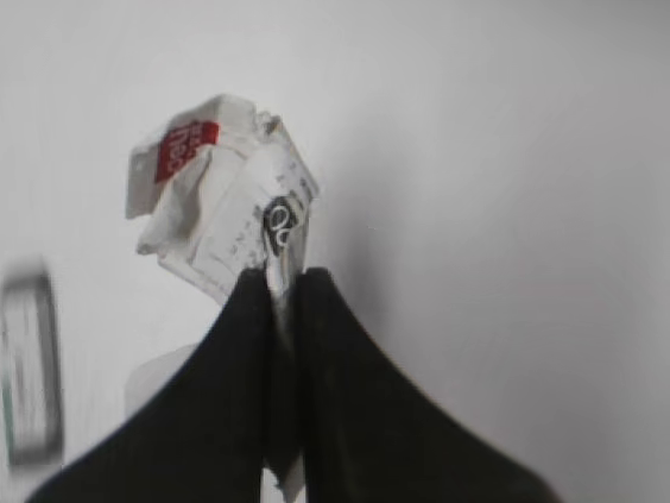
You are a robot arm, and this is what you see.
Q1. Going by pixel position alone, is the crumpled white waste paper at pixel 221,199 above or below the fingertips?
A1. Above

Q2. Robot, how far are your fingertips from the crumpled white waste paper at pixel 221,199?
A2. Approx. 3.3 cm

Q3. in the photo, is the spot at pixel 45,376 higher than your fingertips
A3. No

